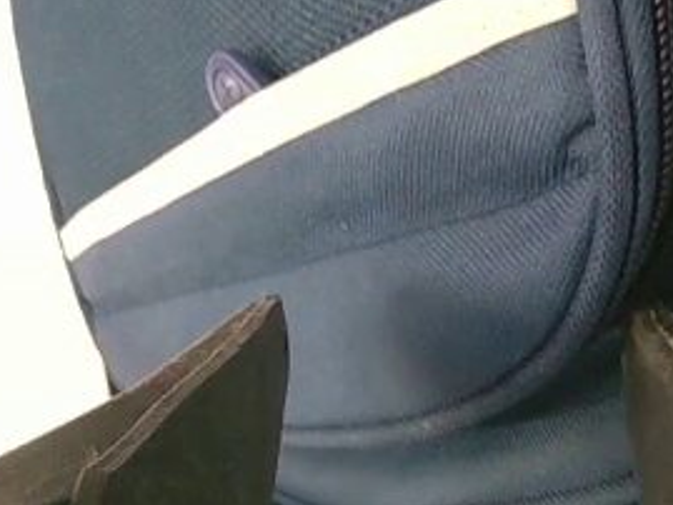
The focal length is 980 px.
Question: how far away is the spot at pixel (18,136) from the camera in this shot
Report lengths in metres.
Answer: 0.567 metres or so.

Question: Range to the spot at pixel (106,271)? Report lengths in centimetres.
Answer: I'd say 25.5 centimetres.

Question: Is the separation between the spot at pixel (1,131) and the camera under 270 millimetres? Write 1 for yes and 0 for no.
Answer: 0

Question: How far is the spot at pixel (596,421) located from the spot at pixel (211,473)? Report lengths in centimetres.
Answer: approx 6.4 centimetres

